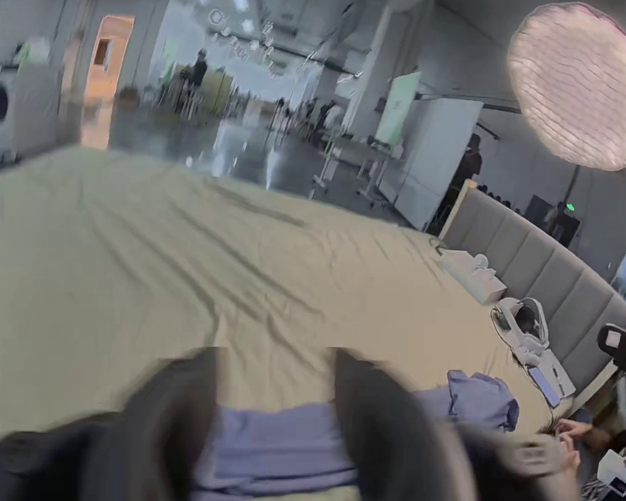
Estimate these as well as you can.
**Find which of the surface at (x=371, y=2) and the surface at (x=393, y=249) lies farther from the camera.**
The surface at (x=371, y=2) is deeper.

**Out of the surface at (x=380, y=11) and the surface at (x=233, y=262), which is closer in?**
The surface at (x=233, y=262) is closer to the camera.

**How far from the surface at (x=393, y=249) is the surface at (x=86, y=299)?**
approx 101 cm

